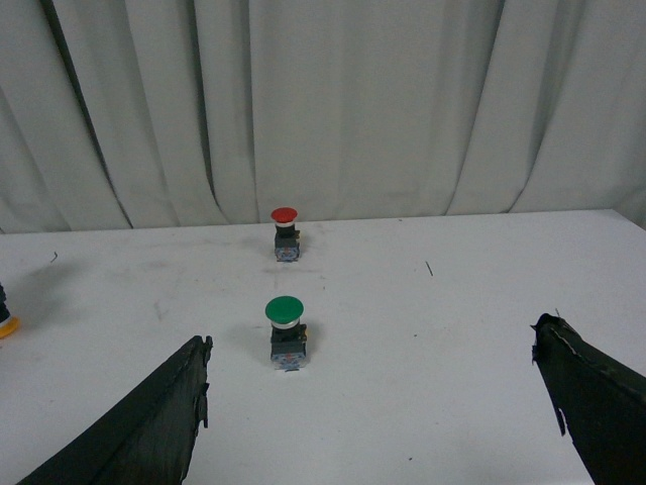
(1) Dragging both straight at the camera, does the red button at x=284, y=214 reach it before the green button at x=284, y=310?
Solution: no
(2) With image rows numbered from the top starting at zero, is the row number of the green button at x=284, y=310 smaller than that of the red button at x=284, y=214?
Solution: no
